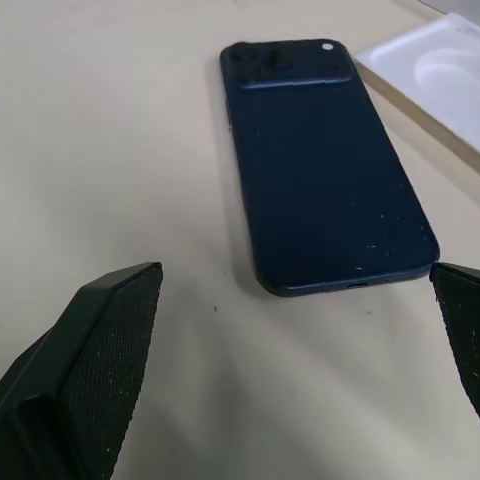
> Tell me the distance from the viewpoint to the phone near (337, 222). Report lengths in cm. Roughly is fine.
The camera is 15 cm from the phone near (337, 222).
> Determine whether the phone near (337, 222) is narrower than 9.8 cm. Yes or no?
yes
